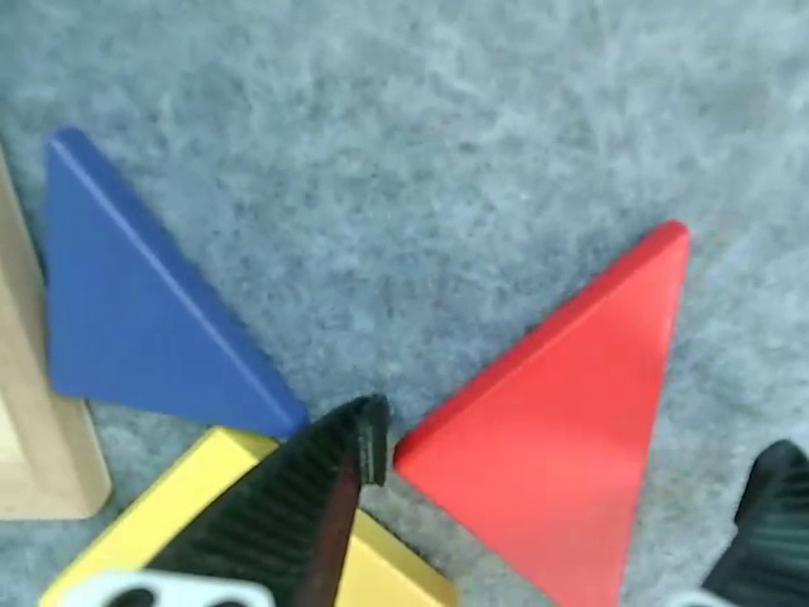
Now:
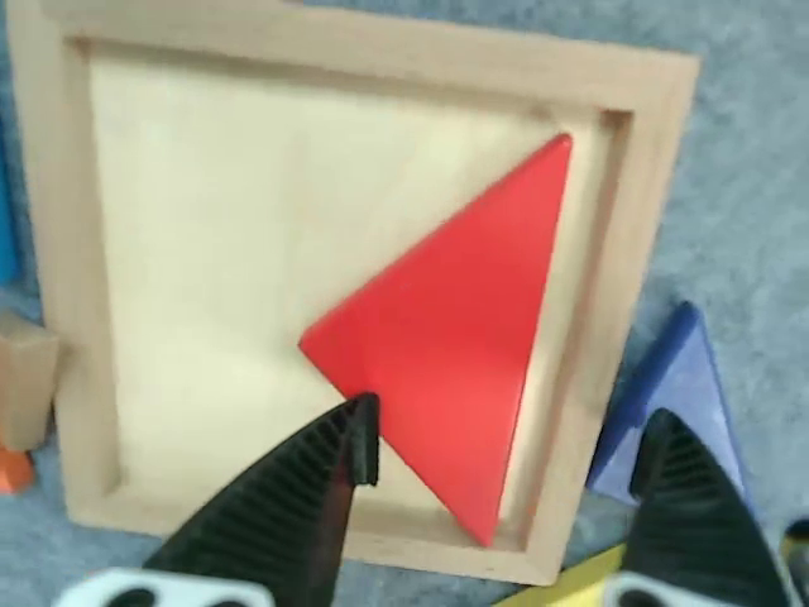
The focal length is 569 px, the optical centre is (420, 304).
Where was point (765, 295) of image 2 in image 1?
[177, 109]
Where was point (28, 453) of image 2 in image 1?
out of view
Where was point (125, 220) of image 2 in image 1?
out of view
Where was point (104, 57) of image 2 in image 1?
out of view
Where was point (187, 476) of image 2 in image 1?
out of view
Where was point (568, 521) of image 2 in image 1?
[54, 433]
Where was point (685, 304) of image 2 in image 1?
[84, 137]
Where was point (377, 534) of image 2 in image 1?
out of view
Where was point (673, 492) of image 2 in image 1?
on the gripper
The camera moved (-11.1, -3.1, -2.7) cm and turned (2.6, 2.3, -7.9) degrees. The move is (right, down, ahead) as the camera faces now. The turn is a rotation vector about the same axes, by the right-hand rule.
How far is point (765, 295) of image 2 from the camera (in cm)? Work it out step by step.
Same point in image 1: (177, 109)
Lens distortion: small
Corrected for the turn = (177, 109) rotated by (-2.6, -2.3, 7.9) degrees = (181, 101)
Disparity in x = 181 - 765 = -584 px
Pixels from centre = 181 - 420 = -239 px
Depth = (focal length * move right - pixels from centre * move ahead) / disparity = (569 * (-11.1) - (-239) * (-2.7)) / (-584) = (-6315.9 - 645.3) / (-584) = -6961.2 / (-584) = 11.9 cm
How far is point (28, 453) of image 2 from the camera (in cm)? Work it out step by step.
Same point in image 1: out of view, so can't triangulate
Depth: about 14.3 cm
